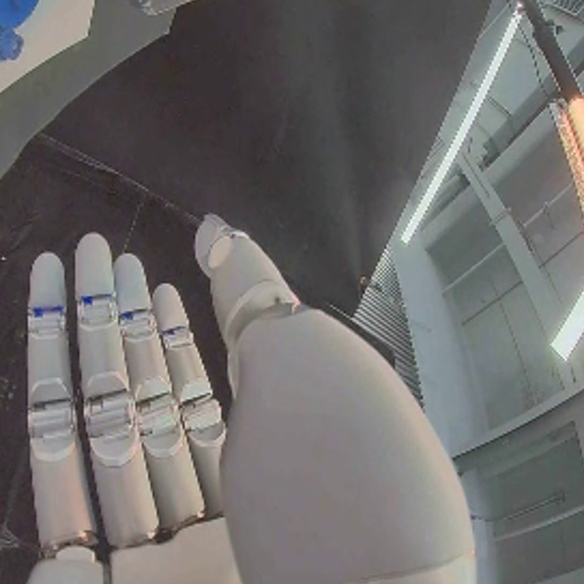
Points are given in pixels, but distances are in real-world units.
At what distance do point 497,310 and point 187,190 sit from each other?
108.53 inches

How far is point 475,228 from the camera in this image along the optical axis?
8.835 feet

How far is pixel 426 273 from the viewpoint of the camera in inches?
107.63

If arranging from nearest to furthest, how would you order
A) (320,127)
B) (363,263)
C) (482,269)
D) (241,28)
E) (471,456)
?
(241,28) < (320,127) < (363,263) < (471,456) < (482,269)

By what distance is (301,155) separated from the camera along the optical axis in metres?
0.943

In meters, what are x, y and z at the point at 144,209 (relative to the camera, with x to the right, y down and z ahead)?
(-0.458, -0.221, 0.835)

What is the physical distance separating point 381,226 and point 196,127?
0.747 metres

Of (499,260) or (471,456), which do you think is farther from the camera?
(499,260)

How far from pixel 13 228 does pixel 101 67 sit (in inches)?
20.24

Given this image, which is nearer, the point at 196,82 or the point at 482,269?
the point at 196,82

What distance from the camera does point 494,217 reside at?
210.5 centimetres

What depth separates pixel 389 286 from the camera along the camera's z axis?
202.5cm

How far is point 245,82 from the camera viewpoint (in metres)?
0.789

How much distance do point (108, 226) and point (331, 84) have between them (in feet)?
2.501

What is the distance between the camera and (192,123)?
80.5 centimetres

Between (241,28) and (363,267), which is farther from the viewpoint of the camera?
(363,267)

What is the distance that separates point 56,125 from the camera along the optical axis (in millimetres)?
669

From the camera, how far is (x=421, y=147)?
102.5 centimetres

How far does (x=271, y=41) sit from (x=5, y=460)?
1.081 m

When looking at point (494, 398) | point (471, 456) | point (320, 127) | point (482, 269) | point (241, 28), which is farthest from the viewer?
point (482, 269)

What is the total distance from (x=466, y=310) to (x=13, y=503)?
3356 mm

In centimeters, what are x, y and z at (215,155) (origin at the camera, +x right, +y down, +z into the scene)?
(-23.4, -35.2, 87.3)

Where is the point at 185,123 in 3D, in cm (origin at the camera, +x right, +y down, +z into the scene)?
(-31.0, -42.0, 79.8)
